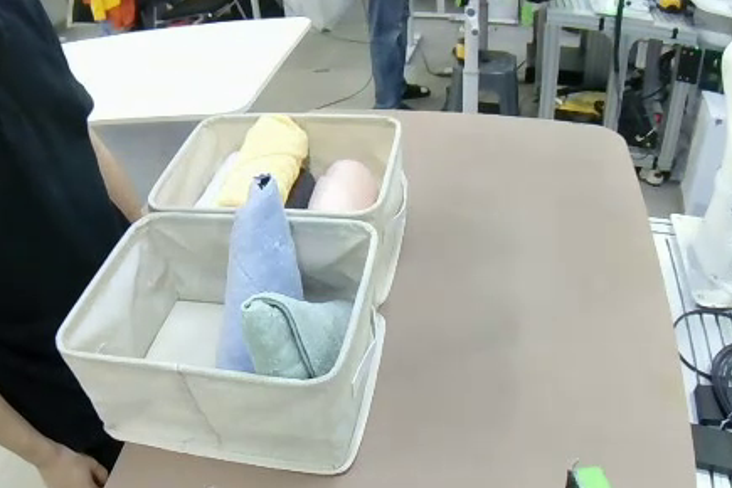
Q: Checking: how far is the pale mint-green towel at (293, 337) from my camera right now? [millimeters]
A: The camera is separated from the pale mint-green towel at (293, 337) by 487 millimeters.
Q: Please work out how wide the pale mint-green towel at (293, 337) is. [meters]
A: Measured across, the pale mint-green towel at (293, 337) comes to 0.065 meters.
